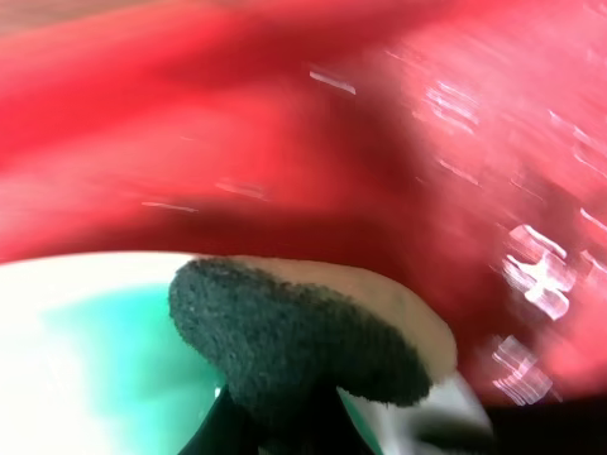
* **front-most of the spot at pixel (476, 163), the spot at pixel (33, 158):** the spot at pixel (33, 158)
* **the spot at pixel (166, 312) z distance from camera:** 3.5 inches
* **the spot at pixel (378, 432) or the spot at pixel (84, 206) nearer camera:** the spot at pixel (84, 206)
* **estimated depth of the spot at pixel (304, 104):** 3.5 inches
* **depth reading for the spot at pixel (572, 302):** 5.2 inches
